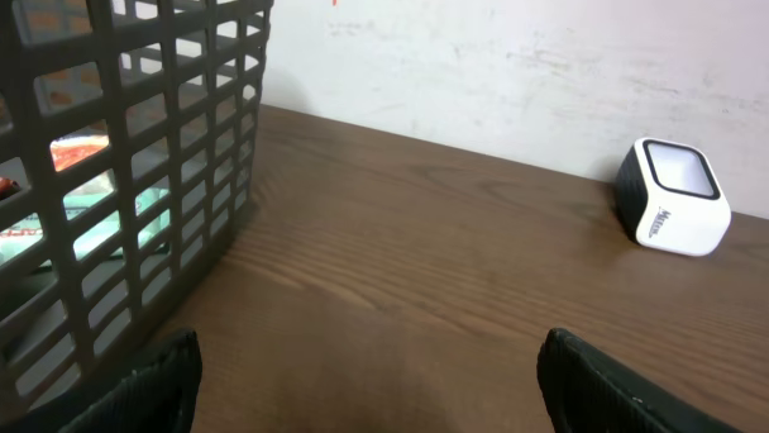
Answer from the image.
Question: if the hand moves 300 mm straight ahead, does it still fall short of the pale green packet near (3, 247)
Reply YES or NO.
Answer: NO

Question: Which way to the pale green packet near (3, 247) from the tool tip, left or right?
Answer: Left

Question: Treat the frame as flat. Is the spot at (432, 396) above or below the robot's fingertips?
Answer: Below

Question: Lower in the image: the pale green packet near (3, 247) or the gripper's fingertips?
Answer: The gripper's fingertips

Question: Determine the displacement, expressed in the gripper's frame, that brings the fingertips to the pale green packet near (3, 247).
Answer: Left: 229 mm / down: 64 mm / forward: 147 mm

